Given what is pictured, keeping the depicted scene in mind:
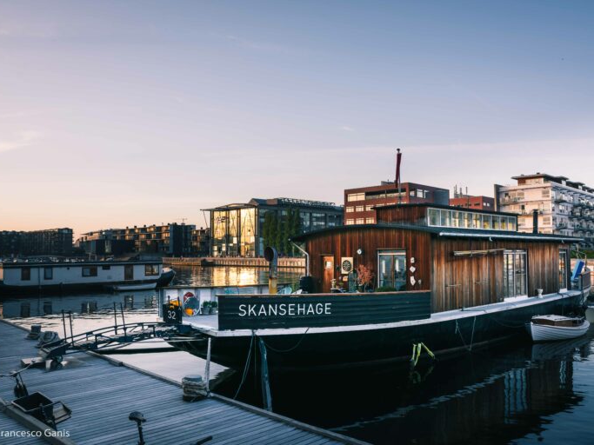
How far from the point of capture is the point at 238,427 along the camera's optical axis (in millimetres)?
9629

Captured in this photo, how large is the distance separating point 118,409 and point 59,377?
175 inches

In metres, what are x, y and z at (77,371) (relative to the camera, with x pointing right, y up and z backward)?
(-7.23, -4.93, -14.88)

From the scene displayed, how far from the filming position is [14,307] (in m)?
46.7

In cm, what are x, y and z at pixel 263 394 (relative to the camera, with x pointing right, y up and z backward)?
(-103, -539, -1398)

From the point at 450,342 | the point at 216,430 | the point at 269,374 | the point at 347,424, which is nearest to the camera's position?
the point at 216,430

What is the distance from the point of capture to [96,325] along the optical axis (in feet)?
115

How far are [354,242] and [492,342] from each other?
930cm

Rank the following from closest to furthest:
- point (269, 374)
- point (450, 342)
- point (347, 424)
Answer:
point (347, 424)
point (269, 374)
point (450, 342)

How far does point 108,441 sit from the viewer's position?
29.8ft

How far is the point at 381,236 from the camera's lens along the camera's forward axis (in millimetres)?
20916

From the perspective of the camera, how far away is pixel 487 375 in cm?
1860

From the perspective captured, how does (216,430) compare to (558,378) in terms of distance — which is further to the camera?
(558,378)

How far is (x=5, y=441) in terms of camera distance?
8.81 metres

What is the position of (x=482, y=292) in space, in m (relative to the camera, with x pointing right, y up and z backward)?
(9.61, -3.64, -22.81)

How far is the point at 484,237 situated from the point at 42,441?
1972 cm

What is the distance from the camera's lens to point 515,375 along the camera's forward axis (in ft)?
61.4

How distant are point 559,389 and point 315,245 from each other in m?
12.4

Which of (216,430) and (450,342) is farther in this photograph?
(450,342)

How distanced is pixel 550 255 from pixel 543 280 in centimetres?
195

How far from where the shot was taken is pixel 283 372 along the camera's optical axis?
1576 cm

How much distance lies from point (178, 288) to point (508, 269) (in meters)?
18.2

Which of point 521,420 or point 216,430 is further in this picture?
point 521,420
